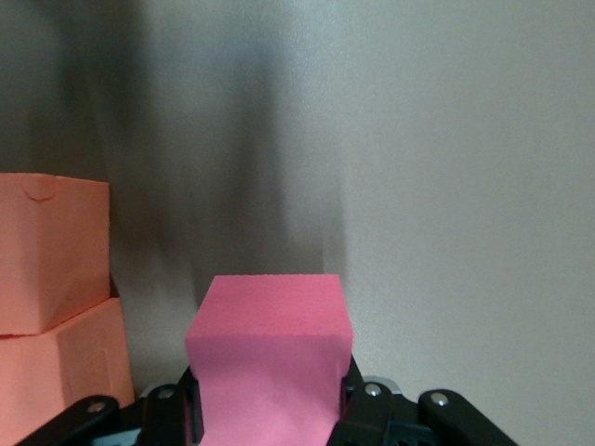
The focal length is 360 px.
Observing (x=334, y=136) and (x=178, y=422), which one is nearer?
(x=178, y=422)

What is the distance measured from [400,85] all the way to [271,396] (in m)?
0.169

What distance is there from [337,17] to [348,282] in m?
0.146

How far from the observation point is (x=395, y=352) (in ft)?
0.672

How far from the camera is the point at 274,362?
0.121 metres

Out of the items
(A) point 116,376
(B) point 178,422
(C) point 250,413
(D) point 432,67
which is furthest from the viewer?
(D) point 432,67

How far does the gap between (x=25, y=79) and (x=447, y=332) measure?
26.9cm

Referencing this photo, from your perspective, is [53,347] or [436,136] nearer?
[53,347]

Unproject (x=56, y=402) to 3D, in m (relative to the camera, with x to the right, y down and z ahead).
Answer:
(-0.094, 0.069, 0.137)

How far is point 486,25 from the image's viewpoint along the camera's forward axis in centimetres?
20.1

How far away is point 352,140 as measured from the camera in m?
0.199

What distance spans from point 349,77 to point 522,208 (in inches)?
4.89

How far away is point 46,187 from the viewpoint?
0.139 meters

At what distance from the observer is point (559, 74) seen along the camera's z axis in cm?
20.4

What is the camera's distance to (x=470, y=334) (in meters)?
0.207

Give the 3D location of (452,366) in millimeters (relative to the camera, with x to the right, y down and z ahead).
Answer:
(88, 83, 207)

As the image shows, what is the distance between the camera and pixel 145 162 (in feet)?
0.632
